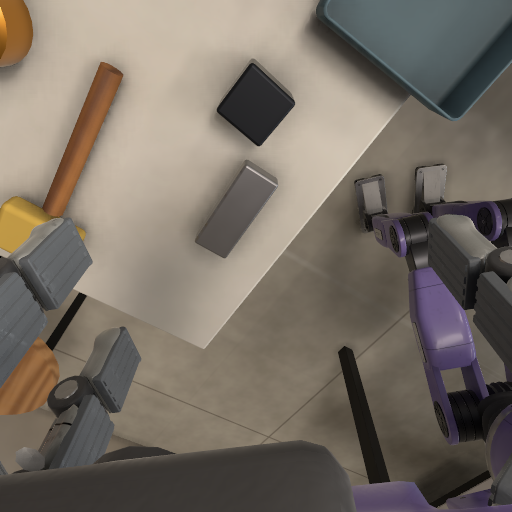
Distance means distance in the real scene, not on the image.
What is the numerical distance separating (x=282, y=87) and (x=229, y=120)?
6.6cm

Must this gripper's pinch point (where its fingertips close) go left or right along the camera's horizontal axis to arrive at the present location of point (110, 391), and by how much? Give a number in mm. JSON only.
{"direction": "left", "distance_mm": 59}

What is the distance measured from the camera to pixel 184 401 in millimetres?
1940

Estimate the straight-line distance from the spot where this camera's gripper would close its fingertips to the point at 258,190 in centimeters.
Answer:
33.3

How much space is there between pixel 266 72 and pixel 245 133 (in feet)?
0.212

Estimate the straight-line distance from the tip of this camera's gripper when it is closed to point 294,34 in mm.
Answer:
354

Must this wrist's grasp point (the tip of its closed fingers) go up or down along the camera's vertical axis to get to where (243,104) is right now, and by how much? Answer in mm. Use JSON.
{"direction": "up", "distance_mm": 159}

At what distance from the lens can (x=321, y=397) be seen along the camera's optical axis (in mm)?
1919

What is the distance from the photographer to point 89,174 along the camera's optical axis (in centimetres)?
49.2

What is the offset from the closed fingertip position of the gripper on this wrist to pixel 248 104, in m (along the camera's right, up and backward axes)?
(-0.010, 0.159, -0.237)

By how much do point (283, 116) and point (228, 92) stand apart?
6.1cm

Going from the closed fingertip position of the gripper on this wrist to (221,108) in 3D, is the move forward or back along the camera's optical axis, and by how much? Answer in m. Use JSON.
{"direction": "forward", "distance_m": 0.239}

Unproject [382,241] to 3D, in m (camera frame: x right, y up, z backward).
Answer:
(0.352, 0.040, -1.070)

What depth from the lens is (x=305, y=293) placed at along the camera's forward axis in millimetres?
1584

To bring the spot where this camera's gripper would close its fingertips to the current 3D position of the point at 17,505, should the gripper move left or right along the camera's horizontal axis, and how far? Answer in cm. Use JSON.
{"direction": "left", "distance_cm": 1.7}

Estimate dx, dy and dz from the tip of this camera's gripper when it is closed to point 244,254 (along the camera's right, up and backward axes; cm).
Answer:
(-1.9, 0.7, -39.9)

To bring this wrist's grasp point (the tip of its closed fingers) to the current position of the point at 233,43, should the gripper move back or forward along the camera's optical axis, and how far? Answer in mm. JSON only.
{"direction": "forward", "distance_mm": 261}

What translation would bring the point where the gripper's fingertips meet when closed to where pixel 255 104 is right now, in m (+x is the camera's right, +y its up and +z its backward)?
(-0.003, 0.159, -0.237)

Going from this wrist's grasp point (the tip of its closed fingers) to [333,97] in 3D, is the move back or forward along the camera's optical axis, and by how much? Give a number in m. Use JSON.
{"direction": "forward", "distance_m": 0.289}

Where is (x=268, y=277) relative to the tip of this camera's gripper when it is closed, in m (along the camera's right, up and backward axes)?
(0.048, -0.081, -1.389)
